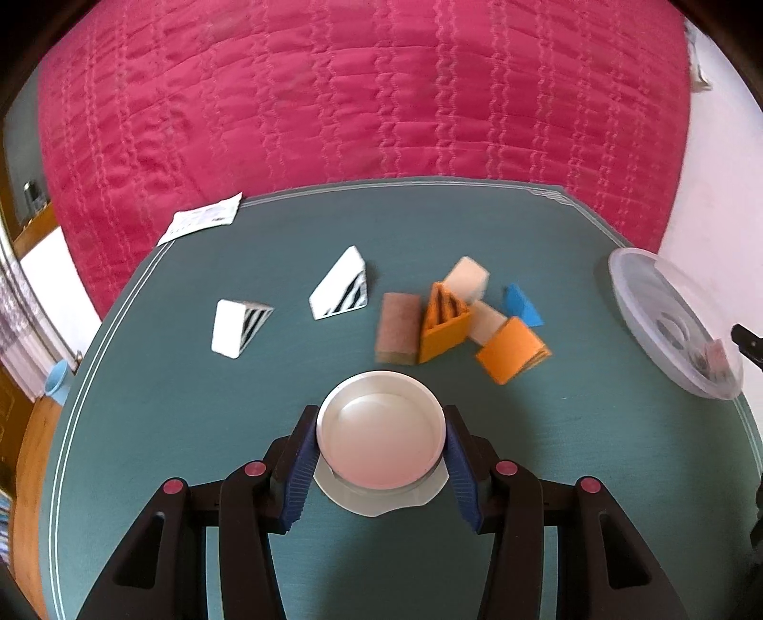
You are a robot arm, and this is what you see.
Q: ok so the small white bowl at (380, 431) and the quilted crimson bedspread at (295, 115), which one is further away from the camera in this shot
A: the quilted crimson bedspread
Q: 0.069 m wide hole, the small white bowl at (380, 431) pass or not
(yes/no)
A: yes
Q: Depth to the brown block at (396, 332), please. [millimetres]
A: ~201 mm
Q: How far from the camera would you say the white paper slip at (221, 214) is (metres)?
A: ~0.396 m
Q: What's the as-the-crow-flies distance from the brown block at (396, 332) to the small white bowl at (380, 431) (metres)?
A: ~0.107 m
